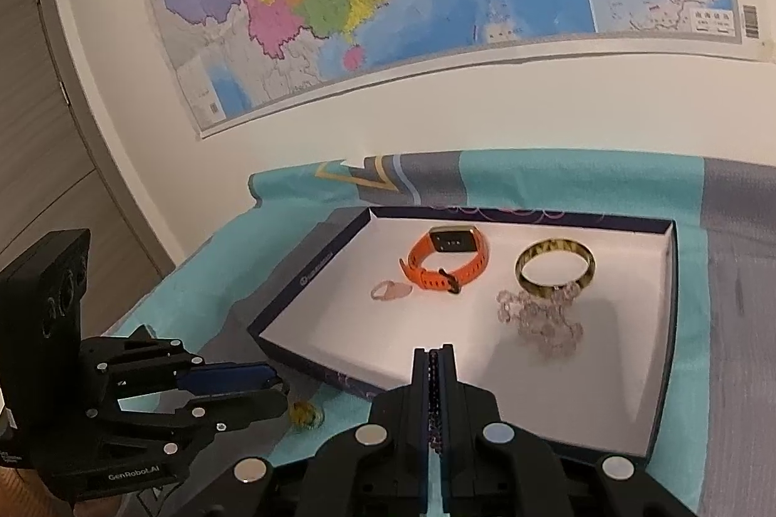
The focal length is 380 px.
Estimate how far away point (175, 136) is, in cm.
76.9
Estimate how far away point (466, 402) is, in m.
0.09
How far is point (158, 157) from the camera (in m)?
0.90
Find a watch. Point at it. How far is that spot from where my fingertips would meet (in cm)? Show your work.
Where the fingertips would meet: pixel (433, 370), depth ≈ 12.9 cm
Watch: pixel (449, 237), depth ≈ 33.1 cm
Ahead = object depth − fingertip depth = 33.1 − 12.9 = 20.2 cm
Right of the fingertips ≈ 1.6 cm
Down from the fingertips ≈ -6.0 cm
Total distance = √(ahead² + right² + down²) = √(20.2² + 1.6² + (-6.0)²) = 21.1 cm
